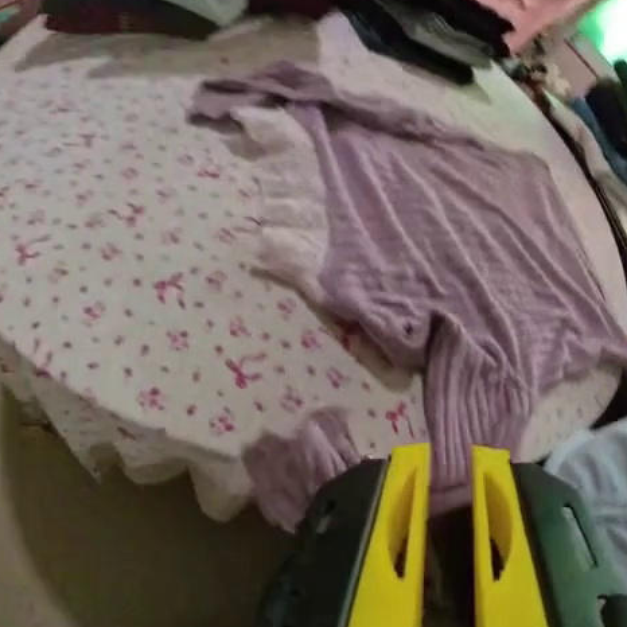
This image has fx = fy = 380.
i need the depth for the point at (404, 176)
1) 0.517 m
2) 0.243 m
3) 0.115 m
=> 1) 0.517 m
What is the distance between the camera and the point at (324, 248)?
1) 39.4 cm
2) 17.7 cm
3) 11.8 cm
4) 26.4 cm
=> 1) 39.4 cm
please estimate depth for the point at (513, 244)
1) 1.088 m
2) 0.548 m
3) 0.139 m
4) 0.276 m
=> 2) 0.548 m
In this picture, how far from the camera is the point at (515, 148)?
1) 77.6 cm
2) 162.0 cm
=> 1) 77.6 cm
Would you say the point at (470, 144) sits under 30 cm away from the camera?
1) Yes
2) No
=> 2) No
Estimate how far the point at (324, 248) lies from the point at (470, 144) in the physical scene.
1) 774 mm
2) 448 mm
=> 2) 448 mm
